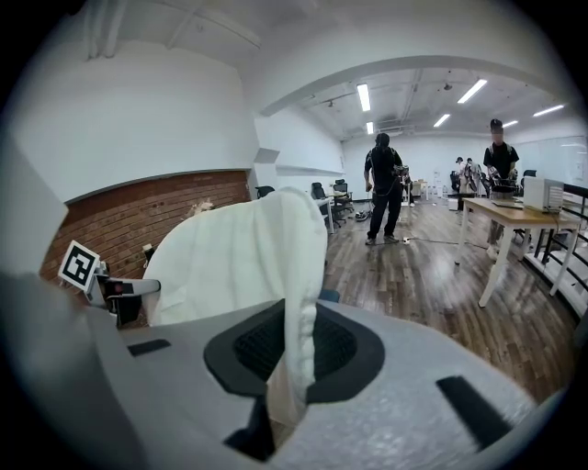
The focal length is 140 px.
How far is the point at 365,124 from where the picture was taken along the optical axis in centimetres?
411.4

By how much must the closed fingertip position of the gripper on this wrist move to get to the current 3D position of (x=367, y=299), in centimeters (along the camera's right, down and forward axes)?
(66.8, 58.5, 102.3)

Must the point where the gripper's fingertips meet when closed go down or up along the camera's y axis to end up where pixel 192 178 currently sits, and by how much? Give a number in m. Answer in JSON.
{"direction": "up", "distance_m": 0.594}

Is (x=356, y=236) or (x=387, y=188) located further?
(x=356, y=236)

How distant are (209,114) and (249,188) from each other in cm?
104.4

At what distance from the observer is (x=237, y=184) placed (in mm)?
1666

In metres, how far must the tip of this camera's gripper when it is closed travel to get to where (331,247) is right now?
2.306

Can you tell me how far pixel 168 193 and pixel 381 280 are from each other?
7.559 feet

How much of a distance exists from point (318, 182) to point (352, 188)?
8.988ft

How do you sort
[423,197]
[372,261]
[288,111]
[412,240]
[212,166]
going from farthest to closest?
[423,197], [288,111], [412,240], [372,261], [212,166]

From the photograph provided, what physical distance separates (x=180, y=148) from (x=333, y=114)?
426.7cm

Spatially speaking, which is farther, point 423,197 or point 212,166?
point 423,197

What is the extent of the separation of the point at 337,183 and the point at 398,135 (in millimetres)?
3361

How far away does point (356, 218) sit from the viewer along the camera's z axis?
3623mm

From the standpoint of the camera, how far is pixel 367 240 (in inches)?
85.86

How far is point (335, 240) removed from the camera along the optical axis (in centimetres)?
258.1

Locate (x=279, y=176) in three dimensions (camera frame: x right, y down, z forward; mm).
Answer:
(-280, -960, 2341)

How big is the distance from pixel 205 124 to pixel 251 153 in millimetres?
648

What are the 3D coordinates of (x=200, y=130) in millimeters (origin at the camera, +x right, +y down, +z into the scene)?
(-969, -1027, 1068)

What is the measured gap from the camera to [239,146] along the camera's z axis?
4.871ft

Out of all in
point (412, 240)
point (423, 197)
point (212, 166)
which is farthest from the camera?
point (423, 197)

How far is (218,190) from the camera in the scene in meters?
1.443

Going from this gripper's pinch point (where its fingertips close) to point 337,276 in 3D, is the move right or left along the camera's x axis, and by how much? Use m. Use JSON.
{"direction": "right", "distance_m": 0.500}

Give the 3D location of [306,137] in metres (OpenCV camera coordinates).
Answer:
(0.256, -2.249, 2.946)

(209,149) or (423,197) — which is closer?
(209,149)

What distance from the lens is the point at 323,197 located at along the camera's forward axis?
3498mm

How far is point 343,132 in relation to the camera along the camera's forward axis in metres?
4.663
